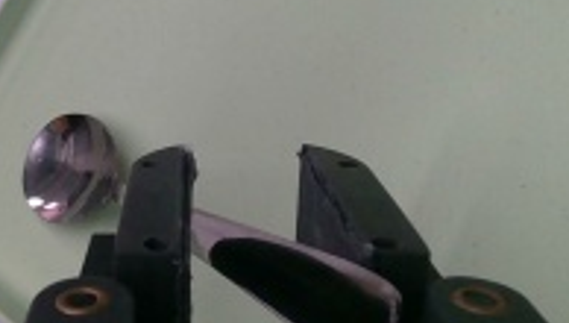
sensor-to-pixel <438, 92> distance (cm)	16.9
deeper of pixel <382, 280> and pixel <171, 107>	pixel <171, 107>
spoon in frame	Yes
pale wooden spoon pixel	Not in the image
